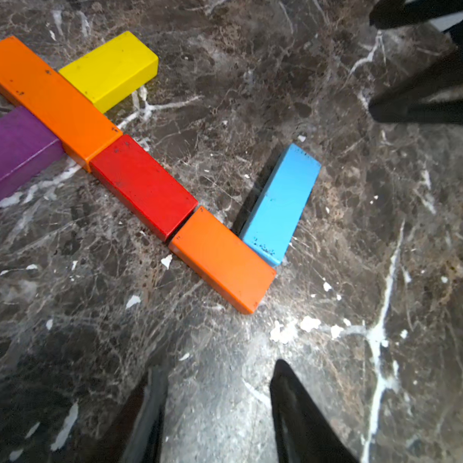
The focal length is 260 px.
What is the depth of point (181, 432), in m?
0.13
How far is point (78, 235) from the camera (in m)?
0.15
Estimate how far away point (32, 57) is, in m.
0.16
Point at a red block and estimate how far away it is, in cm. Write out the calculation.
Pixel: (126, 169)
Endpoints: (105, 149), (182, 222)
Span in the image = sqrt((182 - 105)^2 + (222 - 149)^2) = 106 px
Physical span: about 6.0 cm
Depth = focal length * physical span / span in the image = 260 * 6.0 / 106 = 14.7 cm
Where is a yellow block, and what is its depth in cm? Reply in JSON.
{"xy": [119, 66], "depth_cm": 17.4}
